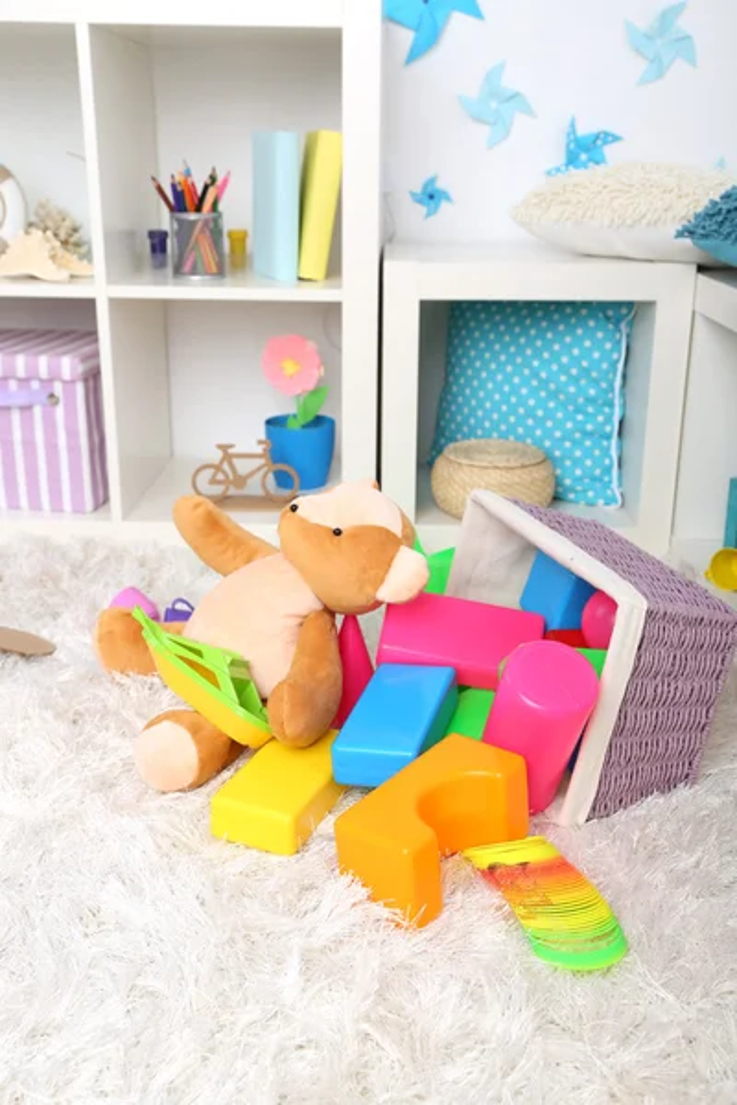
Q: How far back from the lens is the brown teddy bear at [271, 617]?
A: 1.838 metres.
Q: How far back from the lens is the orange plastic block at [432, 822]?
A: 1.634 metres.
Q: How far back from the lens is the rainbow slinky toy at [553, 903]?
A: 1.558 metres.
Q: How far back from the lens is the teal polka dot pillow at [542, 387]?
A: 2.581 metres.
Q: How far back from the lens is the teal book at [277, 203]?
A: 2.471 metres.
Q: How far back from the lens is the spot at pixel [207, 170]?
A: 2.728 metres.
